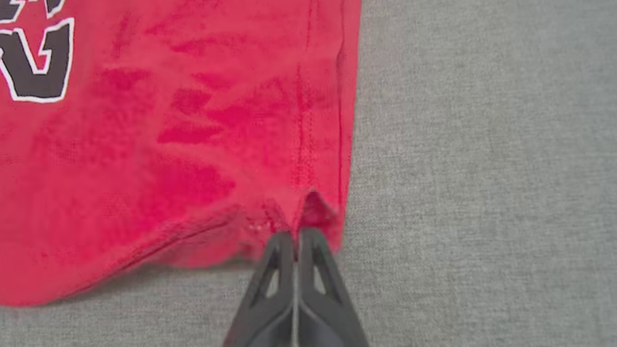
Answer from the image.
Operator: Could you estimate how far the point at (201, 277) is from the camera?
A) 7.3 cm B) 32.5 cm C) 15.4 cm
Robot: C
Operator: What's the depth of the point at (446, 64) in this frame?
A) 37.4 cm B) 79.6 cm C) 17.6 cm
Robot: C
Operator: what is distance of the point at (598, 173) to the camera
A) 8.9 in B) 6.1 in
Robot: B
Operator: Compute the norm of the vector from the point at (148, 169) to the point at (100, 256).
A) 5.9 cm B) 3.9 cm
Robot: B
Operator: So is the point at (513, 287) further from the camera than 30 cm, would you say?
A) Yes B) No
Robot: B
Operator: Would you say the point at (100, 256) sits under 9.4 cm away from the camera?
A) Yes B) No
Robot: B
